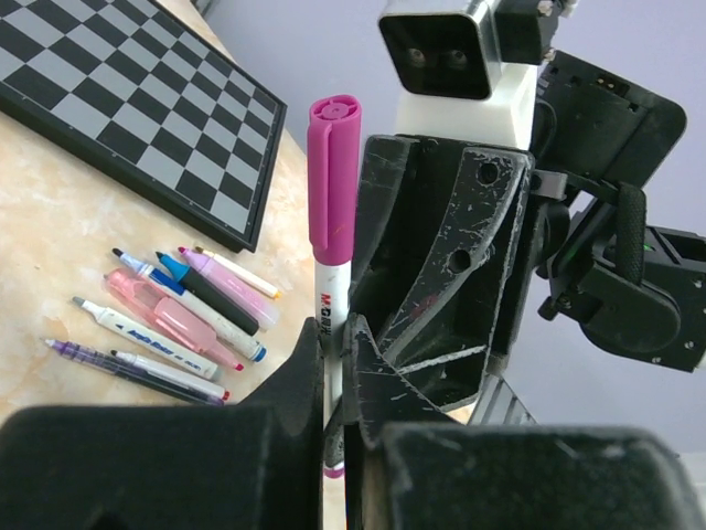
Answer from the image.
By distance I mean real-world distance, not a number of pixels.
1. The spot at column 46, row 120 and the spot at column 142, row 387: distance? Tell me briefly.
Straight line: 0.215 m.
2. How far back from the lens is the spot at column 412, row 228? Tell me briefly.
Its depth is about 0.198 m.
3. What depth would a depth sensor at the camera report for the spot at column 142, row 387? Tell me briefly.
Roughly 0.307 m.
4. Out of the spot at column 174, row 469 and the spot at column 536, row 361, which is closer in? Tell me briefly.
The spot at column 174, row 469 is the nearer one.
